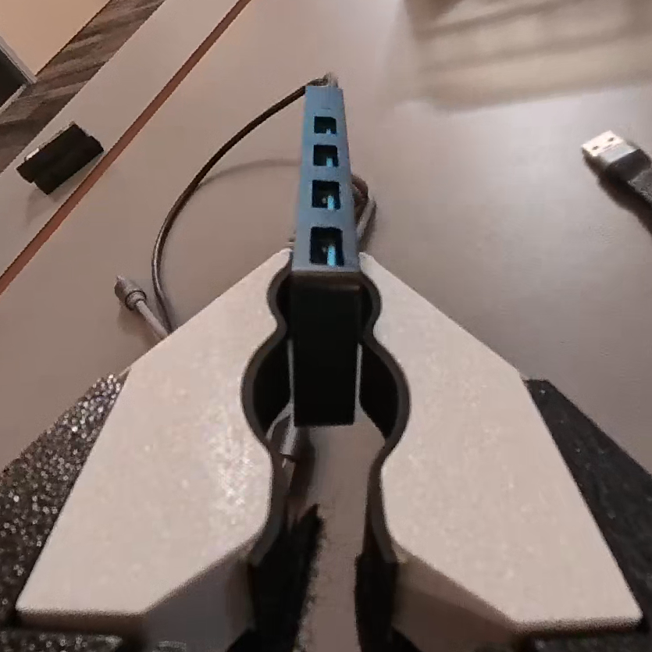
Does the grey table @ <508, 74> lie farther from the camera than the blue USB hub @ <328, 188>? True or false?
true
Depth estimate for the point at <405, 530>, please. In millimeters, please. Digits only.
73
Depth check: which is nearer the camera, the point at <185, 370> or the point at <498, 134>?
point at <185, 370>
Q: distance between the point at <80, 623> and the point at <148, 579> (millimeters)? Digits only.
8
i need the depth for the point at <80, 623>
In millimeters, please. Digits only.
63
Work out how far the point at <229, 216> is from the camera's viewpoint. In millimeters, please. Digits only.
334
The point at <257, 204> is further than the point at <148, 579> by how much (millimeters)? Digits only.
263
